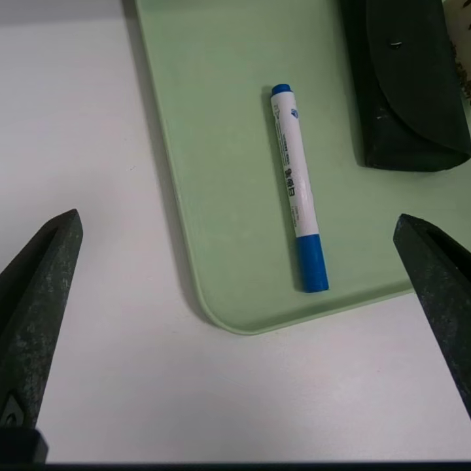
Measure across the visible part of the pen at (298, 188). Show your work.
Physical size ≈ 14.3 cm
Endpoints: (281, 84), (316, 291)
Size in the image = √((316 − 281)² + (291 − 84)²) = 210 px
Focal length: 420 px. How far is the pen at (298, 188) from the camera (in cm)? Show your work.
Depth = focal length × physical size ÷ size in the image = 420 × 14.3 ÷ 210 = 28.6 cm
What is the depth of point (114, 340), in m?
0.257
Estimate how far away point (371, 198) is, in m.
0.312
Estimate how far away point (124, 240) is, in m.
0.267
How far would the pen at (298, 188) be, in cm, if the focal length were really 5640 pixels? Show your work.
Depth = focal length × physical size ÷ size in the image = 5640 × 14.3 ÷ 210 = 384.1 cm
